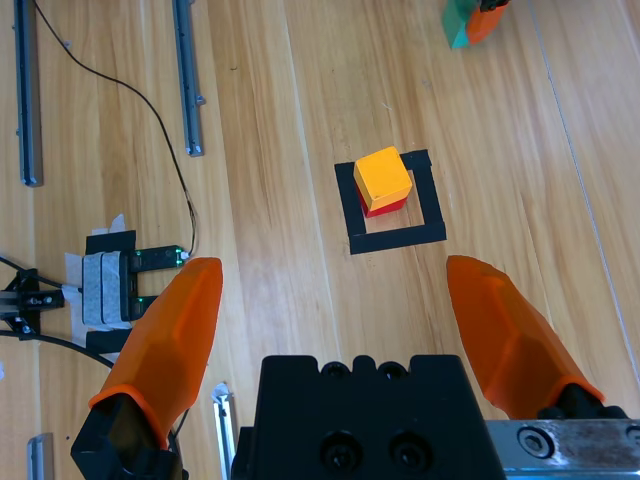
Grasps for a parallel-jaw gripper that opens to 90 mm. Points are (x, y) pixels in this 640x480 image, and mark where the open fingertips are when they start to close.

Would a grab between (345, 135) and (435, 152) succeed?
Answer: No

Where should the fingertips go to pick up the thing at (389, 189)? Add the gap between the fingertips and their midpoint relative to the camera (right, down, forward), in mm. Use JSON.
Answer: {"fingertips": [[345, 204], [416, 170]], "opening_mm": 75, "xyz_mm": [58, -58, 372]}

